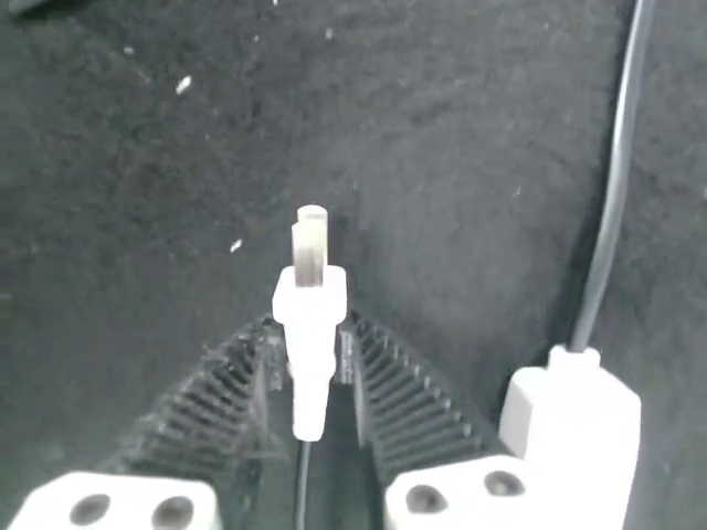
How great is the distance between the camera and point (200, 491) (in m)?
0.072

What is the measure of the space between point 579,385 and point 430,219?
0.056m

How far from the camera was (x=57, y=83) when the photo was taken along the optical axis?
0.371ft

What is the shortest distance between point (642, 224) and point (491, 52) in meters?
0.059

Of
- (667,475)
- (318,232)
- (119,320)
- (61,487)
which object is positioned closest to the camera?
(61,487)

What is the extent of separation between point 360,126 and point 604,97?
0.059 metres

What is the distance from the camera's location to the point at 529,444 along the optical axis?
12.4 cm

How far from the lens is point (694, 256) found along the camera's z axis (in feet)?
0.434

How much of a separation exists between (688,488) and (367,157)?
0.139 meters

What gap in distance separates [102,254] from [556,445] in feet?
0.389

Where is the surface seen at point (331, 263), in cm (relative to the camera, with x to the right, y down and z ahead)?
(-0.4, 0.1, 12.7)

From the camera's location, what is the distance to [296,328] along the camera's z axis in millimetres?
113

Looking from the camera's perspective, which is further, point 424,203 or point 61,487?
point 424,203

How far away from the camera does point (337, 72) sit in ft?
0.381

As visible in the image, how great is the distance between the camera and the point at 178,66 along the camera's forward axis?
11.4 centimetres

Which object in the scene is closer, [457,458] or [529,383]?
[457,458]

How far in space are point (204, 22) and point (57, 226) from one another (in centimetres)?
5.9

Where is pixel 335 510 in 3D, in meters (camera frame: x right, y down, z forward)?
(-0.003, 0.072, 0.143)

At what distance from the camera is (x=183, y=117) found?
116 millimetres

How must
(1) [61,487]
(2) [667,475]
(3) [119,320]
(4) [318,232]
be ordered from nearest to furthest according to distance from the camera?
(1) [61,487], (4) [318,232], (3) [119,320], (2) [667,475]

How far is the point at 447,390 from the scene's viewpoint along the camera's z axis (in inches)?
3.79

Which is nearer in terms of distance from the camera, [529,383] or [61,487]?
[61,487]

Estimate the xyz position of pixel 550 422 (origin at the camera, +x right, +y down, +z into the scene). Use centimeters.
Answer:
(4.9, 3.9, 12.1)
